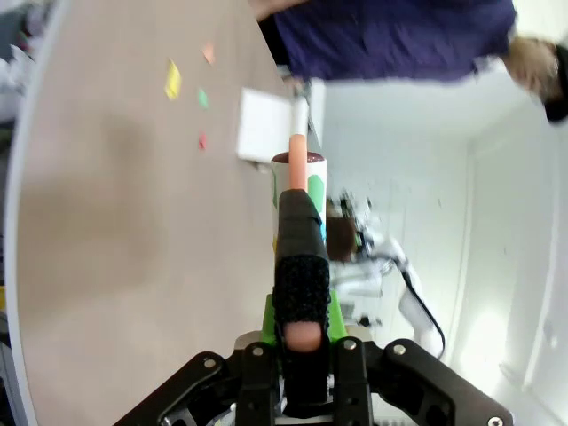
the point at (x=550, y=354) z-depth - 1.73m
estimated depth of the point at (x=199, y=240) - 0.38m
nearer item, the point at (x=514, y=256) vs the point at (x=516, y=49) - the point at (x=516, y=49)
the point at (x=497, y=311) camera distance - 2.83m
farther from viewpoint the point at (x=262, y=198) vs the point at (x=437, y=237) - the point at (x=437, y=237)
